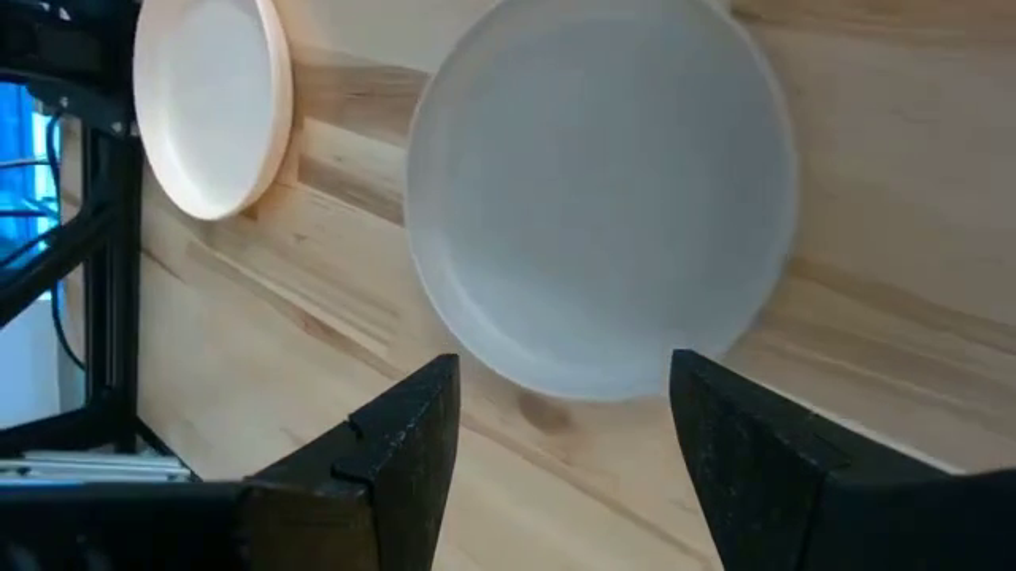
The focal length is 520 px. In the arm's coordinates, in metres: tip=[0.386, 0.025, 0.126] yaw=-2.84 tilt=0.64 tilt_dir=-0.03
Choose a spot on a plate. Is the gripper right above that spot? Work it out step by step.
Plate: at (600, 167)
Spot straight below the gripper: (726, 290)
Error right in the image ≈ -0.058 m
Error up in the image ≈ 0.053 m
Image right, in the arm's axes = (cos(yaw), sin(yaw)) = (cos(-2.84), sin(-2.84)) = (-0.955, -0.297)
Image up, in the arm's axes = (-sin(yaw), cos(yaw)) = (0.297, -0.955)
Move = error right × image right + error up × image up = -0.058 × (-0.955, -0.297) + 0.053 × (0.297, -0.955) = (0.071, -0.033) m
Target = tip + move = (0.386, 0.025) + (0.071, -0.033) = (0.457, -0.008) m
Length of the move = √(0.071² + (-0.033)²) = 0.078 m
Lined up (within 0.02 m)? 0.078 ≥ 0.02, so no
